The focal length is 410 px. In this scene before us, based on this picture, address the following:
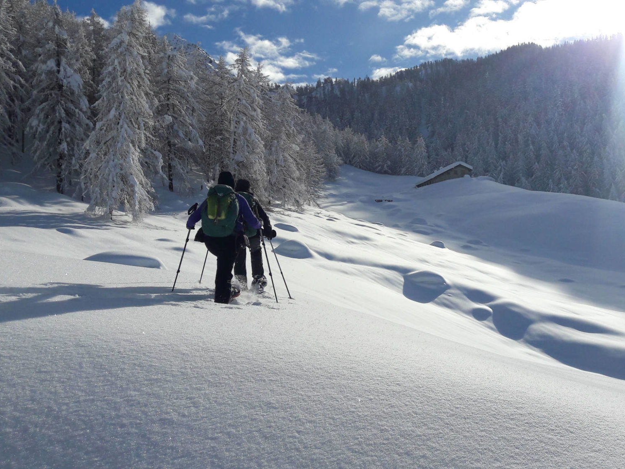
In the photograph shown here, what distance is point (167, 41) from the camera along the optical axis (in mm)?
26903

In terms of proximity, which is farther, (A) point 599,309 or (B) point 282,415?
(A) point 599,309

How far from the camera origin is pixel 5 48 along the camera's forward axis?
24770mm

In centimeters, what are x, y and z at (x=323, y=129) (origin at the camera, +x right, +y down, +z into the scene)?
(217, -1997, 7708)

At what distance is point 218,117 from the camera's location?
85.4 feet

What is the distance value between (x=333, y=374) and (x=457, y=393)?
784 millimetres

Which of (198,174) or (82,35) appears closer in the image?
(82,35)

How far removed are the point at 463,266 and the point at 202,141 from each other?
17.5 m

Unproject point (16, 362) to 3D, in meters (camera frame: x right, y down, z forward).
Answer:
(-1.71, 0.74, 2.51)

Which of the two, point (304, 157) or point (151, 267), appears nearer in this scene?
point (151, 267)

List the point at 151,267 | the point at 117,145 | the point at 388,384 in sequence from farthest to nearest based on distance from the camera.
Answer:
the point at 117,145
the point at 151,267
the point at 388,384

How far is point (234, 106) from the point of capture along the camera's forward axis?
79.8ft

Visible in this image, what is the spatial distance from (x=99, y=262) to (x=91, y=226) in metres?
7.42

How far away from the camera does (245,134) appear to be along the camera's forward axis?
23.9 meters

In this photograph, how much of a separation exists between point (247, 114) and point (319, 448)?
79.2 feet

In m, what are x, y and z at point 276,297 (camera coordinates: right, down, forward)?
(-0.51, 0.90, 5.90)

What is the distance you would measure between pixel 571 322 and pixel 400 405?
29.3 ft

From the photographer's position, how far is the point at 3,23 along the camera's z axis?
25.5m

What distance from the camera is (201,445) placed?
1.88 metres

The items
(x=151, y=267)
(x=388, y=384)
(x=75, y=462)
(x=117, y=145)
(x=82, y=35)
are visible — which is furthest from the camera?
(x=82, y=35)

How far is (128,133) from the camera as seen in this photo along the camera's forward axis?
1705 cm

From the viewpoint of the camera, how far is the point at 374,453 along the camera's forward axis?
1.86 metres

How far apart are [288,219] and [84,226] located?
1098 cm
